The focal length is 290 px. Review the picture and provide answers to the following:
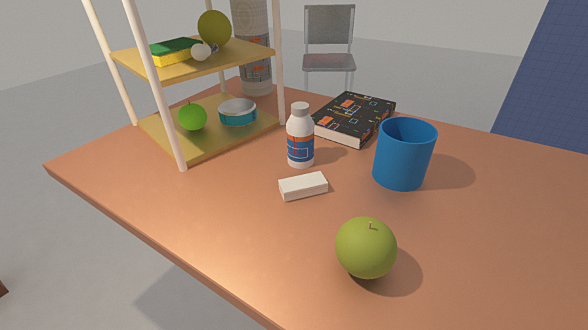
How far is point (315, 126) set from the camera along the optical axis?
1.963 feet

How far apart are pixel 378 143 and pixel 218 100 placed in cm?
46.0

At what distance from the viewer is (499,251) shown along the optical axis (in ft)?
1.207

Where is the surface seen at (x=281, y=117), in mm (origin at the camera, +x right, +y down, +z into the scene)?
(-27, -106, 637)

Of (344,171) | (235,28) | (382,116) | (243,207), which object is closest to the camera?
(243,207)

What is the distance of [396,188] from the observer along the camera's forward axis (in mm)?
460

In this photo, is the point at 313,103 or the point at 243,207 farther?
the point at 313,103

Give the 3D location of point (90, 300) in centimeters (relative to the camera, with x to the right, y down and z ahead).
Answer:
(-90.2, 60.0, 126.5)

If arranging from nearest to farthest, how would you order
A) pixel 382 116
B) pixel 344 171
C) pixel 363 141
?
pixel 344 171
pixel 363 141
pixel 382 116

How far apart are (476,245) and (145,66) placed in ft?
1.690

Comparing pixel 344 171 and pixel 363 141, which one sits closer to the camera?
pixel 344 171

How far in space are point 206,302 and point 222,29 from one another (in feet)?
3.717

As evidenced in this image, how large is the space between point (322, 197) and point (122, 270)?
4.432 ft

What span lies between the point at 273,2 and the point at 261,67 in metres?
0.244

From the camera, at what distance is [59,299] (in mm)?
1271

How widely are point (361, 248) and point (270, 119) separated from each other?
41.8 cm

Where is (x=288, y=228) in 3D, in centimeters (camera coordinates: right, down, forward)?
(-0.8, 9.1, 40.7)

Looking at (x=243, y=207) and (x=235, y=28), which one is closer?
(x=243, y=207)

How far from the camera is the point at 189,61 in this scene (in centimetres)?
51.4

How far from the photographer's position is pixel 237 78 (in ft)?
2.944

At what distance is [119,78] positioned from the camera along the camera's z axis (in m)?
0.600

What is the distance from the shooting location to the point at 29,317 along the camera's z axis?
1.209 meters

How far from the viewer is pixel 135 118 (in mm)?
657
